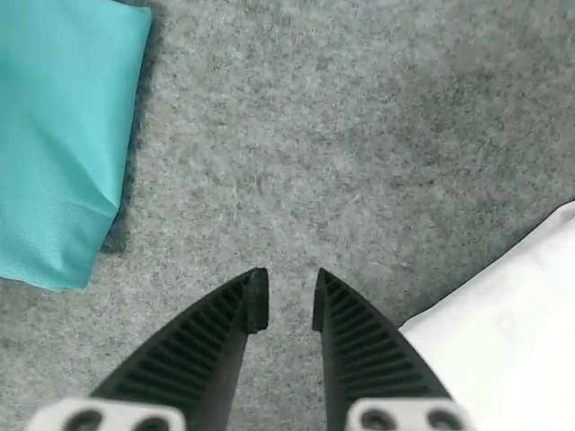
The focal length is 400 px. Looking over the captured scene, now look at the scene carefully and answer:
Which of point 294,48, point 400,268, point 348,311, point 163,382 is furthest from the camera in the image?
point 400,268

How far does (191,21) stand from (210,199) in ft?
0.291

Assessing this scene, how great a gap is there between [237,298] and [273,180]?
0.111m

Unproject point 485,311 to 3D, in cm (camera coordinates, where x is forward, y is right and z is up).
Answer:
(22.3, 10.4, -5.2)

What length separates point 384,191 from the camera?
0.732 feet

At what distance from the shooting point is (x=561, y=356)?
22.8 centimetres

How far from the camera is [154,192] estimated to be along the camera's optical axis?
219 millimetres

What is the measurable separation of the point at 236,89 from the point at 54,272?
5.48 inches

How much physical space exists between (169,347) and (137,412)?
2.2 centimetres

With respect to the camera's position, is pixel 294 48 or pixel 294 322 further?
pixel 294 322

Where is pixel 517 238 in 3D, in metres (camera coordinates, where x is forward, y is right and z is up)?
(0.234, 0.127, -0.013)

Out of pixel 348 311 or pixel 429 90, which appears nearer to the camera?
pixel 348 311

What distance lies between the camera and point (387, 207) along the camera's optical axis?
226mm

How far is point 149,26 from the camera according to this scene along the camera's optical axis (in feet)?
0.640

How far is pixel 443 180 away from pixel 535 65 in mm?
73

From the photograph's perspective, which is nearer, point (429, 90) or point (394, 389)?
point (394, 389)

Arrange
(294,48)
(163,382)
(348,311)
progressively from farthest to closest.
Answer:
(294,48)
(348,311)
(163,382)

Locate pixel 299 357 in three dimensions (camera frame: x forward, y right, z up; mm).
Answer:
(251, 2, -88)

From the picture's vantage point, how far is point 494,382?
0.233 metres

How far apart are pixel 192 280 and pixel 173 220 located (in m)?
0.037

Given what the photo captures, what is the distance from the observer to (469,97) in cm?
21.0

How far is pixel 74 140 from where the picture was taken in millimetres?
209

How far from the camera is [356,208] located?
22.5cm
